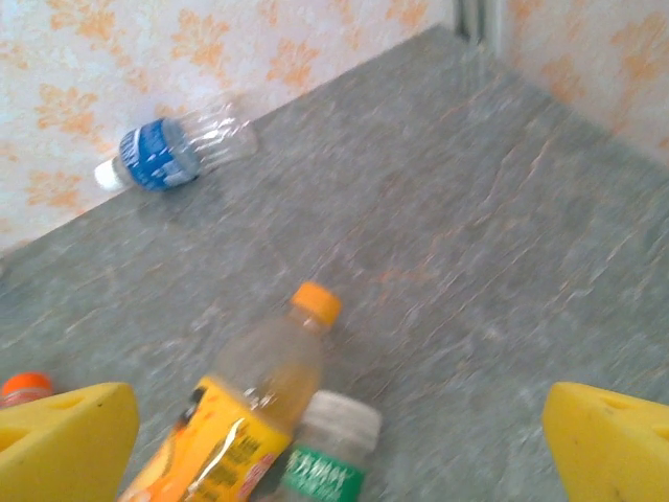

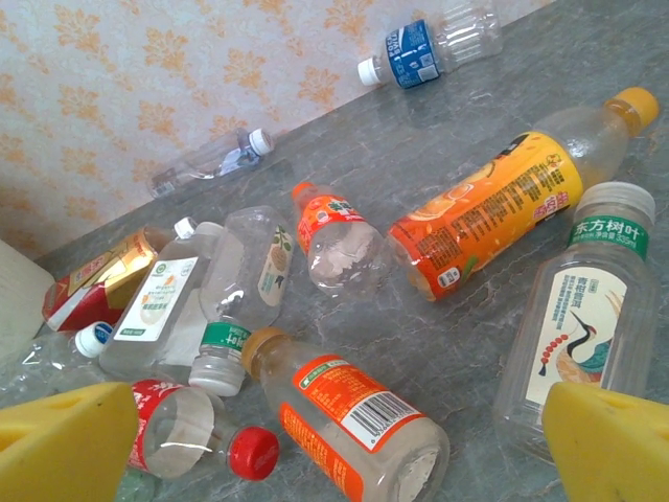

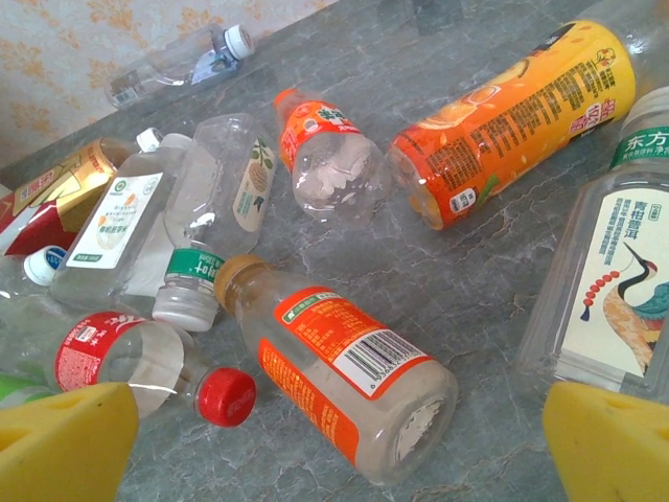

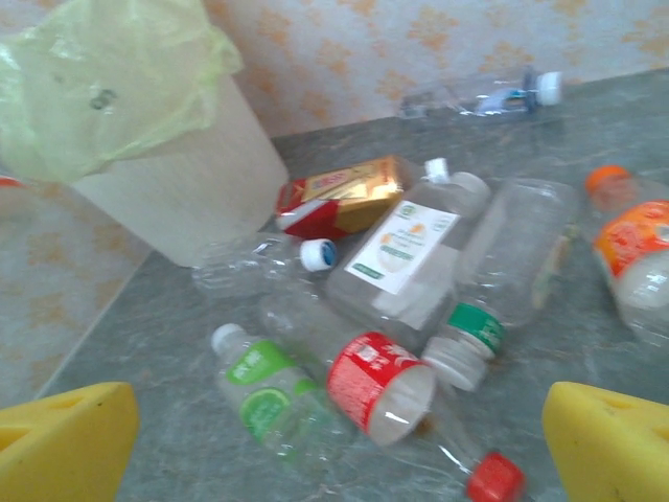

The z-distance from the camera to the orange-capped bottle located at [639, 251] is 243 millimetres.
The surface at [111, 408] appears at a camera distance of 84 millimetres.
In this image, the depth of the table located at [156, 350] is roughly 481 millimetres.
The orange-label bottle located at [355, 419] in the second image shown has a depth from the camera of 210 millimetres.
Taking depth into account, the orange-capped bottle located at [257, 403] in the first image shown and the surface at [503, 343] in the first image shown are 149 millimetres apart.
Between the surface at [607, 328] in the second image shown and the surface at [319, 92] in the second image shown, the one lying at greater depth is the surface at [319, 92] in the second image shown.
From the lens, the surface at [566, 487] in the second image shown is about 86 millimetres away.
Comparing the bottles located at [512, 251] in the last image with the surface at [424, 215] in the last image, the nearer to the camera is the bottles located at [512, 251] in the last image.
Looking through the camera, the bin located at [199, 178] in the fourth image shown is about 464 millimetres away.
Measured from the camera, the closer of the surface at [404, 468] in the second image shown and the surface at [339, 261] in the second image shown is the surface at [404, 468] in the second image shown.
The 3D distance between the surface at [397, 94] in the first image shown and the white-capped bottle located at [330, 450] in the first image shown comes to 336 millimetres.
